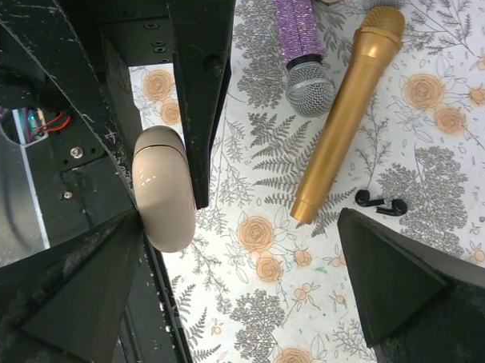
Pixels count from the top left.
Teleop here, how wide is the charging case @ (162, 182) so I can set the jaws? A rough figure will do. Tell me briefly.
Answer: Best guess: 0.02 m.
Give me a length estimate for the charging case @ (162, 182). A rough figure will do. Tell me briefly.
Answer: It's about 0.06 m long.
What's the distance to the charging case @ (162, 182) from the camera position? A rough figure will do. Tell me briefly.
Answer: 0.14 m, roughly.
